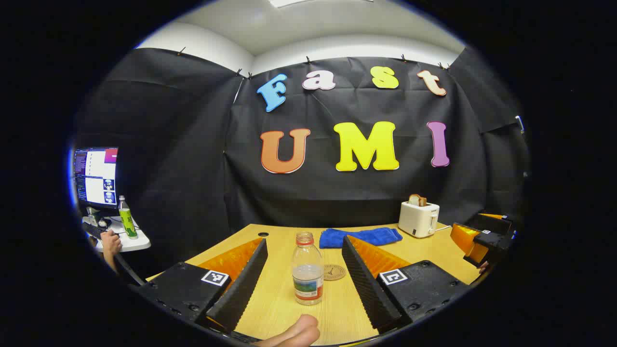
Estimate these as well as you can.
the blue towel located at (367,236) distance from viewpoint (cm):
54.4
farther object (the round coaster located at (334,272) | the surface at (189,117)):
surface at (189,117)
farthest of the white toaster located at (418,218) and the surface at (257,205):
surface at (257,205)
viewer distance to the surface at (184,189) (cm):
59.1
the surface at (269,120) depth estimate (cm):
86.1
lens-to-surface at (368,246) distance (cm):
11.5
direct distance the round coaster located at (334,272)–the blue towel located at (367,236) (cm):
26.6
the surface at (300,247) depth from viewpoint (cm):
20.9
